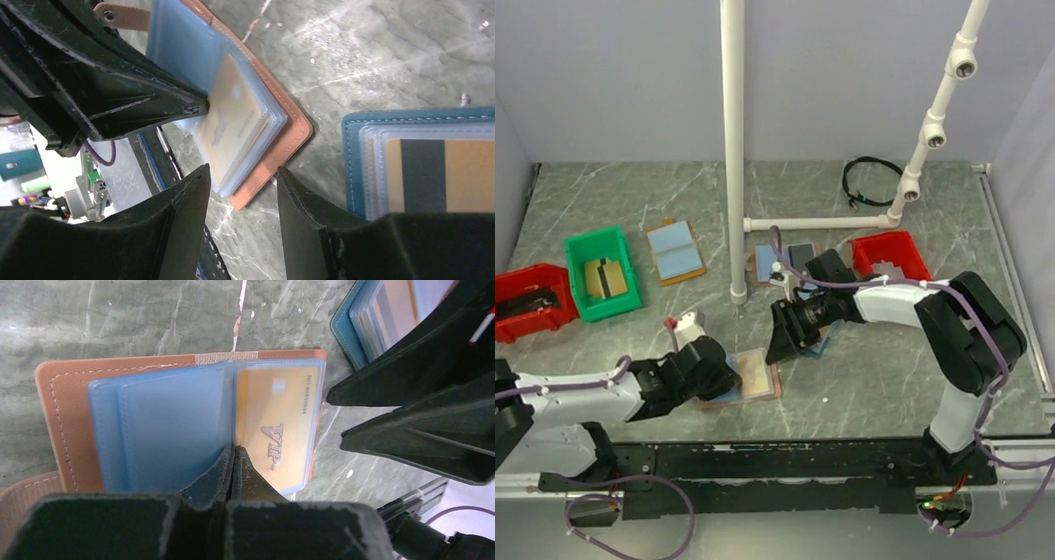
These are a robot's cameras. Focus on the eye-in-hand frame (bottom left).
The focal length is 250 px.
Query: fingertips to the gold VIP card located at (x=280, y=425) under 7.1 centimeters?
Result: yes
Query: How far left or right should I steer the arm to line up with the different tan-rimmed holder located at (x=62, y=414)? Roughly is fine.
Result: 6 centimeters left
